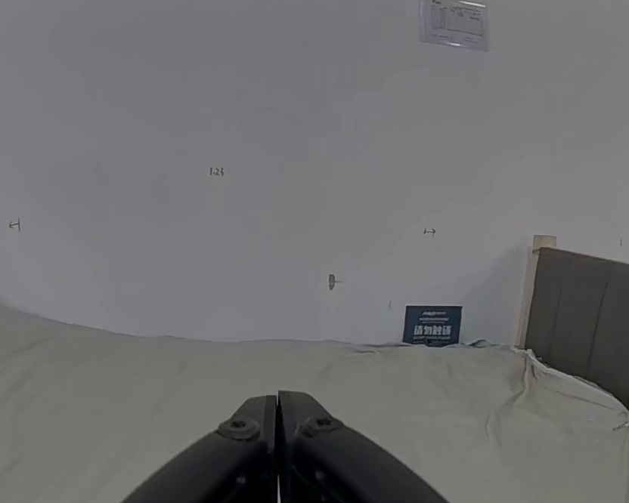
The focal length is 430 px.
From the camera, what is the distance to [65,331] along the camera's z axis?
1042mm

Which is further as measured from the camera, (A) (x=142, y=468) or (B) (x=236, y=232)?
(B) (x=236, y=232)

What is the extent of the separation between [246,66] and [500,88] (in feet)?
2.532

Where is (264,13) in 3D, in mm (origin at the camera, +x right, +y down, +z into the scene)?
(-136, -683, 1101)

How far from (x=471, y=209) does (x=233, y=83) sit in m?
0.778

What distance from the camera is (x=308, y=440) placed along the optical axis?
83 millimetres

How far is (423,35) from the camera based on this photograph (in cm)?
114.2

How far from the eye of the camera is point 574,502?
1.572 feet

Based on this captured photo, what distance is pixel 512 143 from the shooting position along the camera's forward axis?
1.202 metres

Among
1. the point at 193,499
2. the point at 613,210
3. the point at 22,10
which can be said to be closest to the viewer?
the point at 193,499

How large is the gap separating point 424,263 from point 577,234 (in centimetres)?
55.4

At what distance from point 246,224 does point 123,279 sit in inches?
15.69

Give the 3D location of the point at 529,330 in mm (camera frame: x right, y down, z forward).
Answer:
(618, 235, 1136)

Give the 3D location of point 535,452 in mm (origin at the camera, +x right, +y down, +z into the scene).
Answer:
(374, 344, 621)

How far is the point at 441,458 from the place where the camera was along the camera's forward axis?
0.631m

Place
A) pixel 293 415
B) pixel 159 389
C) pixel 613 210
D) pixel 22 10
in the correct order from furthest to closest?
pixel 613 210 > pixel 22 10 > pixel 159 389 > pixel 293 415

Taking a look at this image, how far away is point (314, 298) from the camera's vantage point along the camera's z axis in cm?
121.3

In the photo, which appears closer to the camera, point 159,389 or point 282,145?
point 159,389

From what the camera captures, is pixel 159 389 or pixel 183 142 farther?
pixel 183 142

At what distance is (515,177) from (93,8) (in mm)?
1405

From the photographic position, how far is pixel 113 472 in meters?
0.513

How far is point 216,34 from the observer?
1.099 m

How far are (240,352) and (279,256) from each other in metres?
0.289
